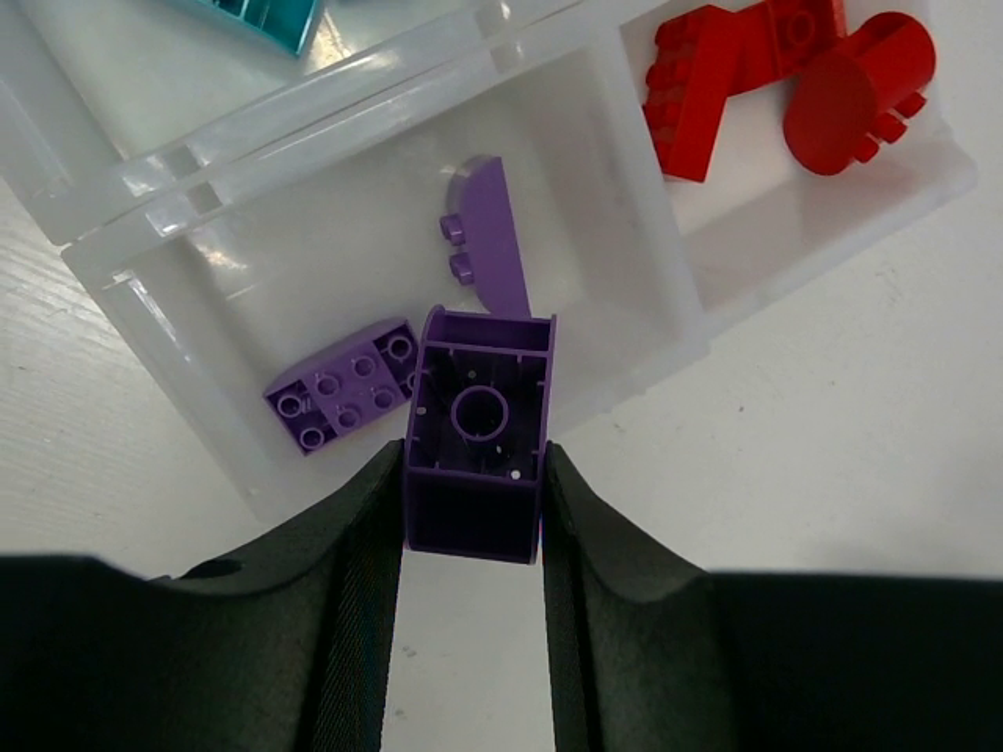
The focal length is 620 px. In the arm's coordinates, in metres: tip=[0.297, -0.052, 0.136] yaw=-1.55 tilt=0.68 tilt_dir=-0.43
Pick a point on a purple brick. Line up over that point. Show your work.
Purple brick: pixel (356, 379)
Where the gripper would land: (475, 452)
Error right in the image ≈ -0.017 m
Error up in the image ≈ -0.009 m (measured in the arm's xy plane; from this camera angle, the point appears above the landing spot)
Image right, in the arm's axes = (cos(yaw), sin(yaw)) = (cos(-1.55), sin(-1.55)) = (0.021, -1.000)
Image up, in the arm's axes = (-sin(yaw), cos(yaw)) = (1.000, 0.021)
Move = error right · image right + error up · image up = -0.017 · (0.021, -1.000) + (-0.009) · (1.000, 0.021) = (-0.009, 0.017) m
New position = tip + move = (0.297, -0.052) + (-0.009, 0.017) = (0.288, -0.035) m
Distance to move = √((-0.009)² + 0.017²) = 0.019 m
Already lined up (within 0.02 m)? 0.019 < 0.02, so yes
